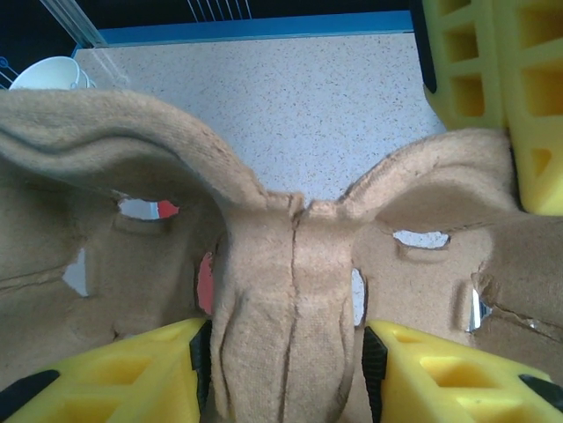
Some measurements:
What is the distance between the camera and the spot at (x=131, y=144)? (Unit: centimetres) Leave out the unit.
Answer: 6.9
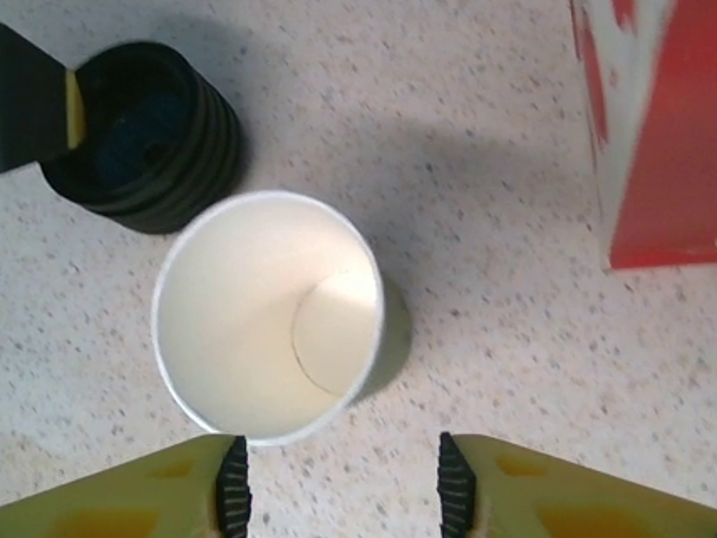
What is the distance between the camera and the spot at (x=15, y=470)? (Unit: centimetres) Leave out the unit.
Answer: 37.7
